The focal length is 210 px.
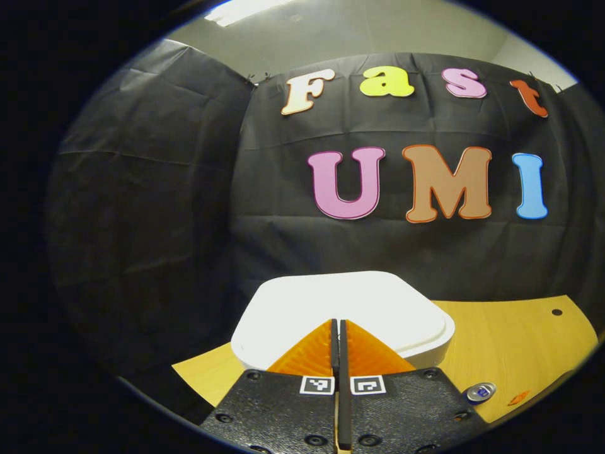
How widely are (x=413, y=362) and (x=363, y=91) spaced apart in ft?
2.978

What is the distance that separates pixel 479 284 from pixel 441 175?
0.472 meters

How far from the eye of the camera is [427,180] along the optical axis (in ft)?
1.745

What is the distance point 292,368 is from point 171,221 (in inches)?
26.88

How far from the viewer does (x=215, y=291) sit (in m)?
0.773

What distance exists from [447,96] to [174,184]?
3.420 ft

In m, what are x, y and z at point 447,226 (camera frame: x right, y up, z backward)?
(0.470, 0.002, -0.525)

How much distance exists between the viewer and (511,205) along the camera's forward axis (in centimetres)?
37.8

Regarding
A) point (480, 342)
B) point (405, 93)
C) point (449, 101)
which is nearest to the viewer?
point (480, 342)

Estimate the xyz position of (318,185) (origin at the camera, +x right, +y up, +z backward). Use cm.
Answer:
(5.9, 18.1, -75.3)

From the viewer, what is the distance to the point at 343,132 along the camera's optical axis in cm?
66.5

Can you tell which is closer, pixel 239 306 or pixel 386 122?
pixel 386 122

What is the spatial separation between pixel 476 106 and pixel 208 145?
104.8cm

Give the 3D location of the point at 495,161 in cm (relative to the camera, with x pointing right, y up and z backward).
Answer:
(61.5, 25.7, -38.9)

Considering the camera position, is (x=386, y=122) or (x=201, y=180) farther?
(x=201, y=180)

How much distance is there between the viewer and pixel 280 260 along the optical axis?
0.886m

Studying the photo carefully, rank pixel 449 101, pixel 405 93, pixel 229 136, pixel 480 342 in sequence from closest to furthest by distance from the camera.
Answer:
pixel 480 342 < pixel 449 101 < pixel 405 93 < pixel 229 136

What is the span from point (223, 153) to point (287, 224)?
0.465 meters

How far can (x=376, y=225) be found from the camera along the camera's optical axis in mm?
657

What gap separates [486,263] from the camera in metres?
0.458

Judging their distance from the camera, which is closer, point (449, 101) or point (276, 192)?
point (449, 101)

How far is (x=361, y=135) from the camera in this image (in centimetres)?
63.0

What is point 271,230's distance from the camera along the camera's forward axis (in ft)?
2.864
